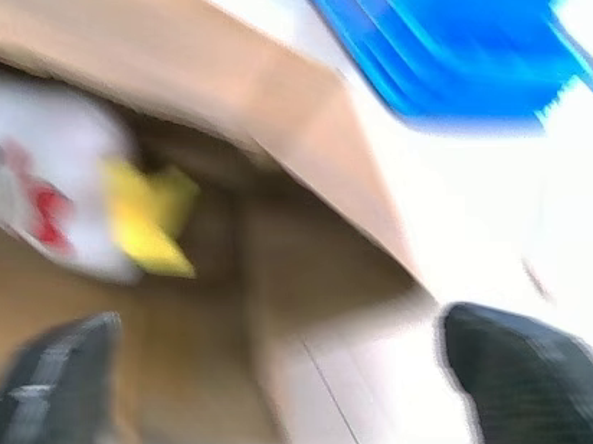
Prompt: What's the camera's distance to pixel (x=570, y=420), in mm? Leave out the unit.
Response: 69

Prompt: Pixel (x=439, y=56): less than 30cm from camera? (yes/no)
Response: No

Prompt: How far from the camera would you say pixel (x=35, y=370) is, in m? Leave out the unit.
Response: 0.069

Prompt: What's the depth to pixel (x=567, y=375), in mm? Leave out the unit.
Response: 73

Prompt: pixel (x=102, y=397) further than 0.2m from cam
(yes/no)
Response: No

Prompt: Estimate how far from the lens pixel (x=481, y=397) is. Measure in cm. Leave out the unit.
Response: 9.2

